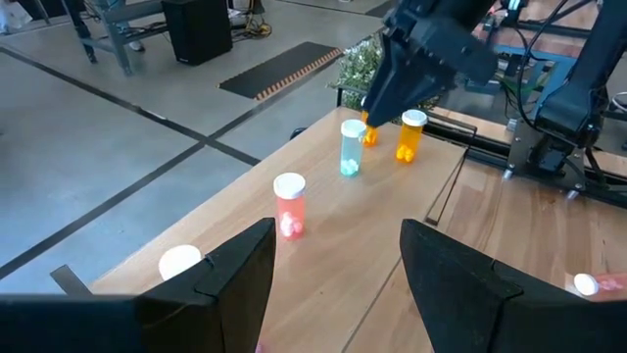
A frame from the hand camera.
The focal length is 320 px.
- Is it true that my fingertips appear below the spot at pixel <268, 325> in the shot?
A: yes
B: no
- B
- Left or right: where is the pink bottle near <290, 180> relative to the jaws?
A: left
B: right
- A
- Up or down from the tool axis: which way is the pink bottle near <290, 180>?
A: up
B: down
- B
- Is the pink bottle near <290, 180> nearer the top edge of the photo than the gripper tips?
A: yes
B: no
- A
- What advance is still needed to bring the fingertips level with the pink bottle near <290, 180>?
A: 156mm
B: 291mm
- A
